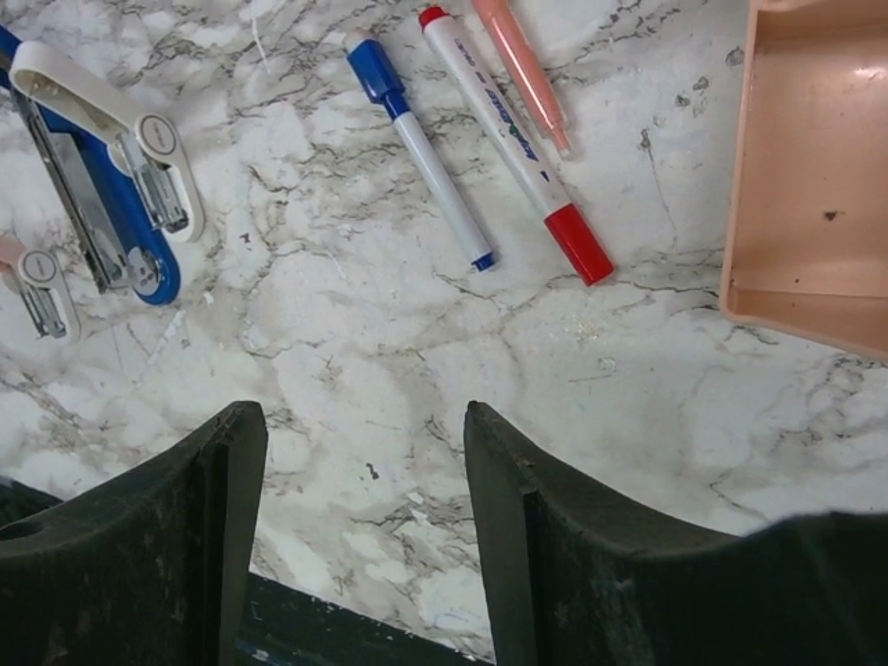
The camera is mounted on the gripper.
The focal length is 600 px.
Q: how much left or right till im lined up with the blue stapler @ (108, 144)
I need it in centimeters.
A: For the blue stapler @ (108, 144): 13.6 centimeters left.
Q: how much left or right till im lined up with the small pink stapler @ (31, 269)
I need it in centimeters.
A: For the small pink stapler @ (31, 269): 22.1 centimeters left.
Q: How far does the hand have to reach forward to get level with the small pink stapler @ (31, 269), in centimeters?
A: 19.9 centimeters ahead.
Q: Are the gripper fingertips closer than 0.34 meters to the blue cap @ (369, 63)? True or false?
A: True.
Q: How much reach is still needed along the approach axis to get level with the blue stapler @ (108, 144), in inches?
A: It's 7.6 inches.
